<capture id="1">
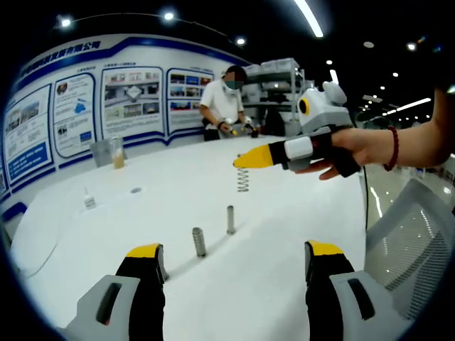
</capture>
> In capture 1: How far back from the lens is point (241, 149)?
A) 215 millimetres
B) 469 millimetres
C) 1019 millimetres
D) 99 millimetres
C
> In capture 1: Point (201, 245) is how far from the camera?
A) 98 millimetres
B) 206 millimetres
B
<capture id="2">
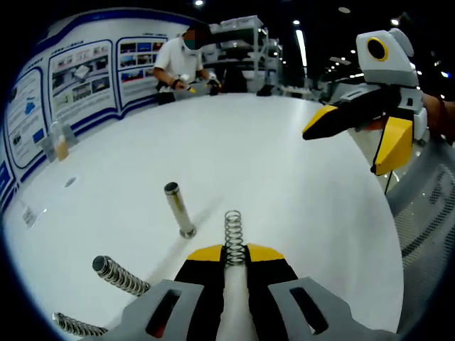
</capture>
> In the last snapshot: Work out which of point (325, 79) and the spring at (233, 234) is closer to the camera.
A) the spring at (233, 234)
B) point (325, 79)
A
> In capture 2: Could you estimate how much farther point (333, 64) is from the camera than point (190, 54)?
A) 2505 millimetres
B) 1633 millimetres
A
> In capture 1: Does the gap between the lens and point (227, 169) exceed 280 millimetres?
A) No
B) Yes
B
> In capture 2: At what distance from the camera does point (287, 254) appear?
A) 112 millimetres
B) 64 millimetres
A
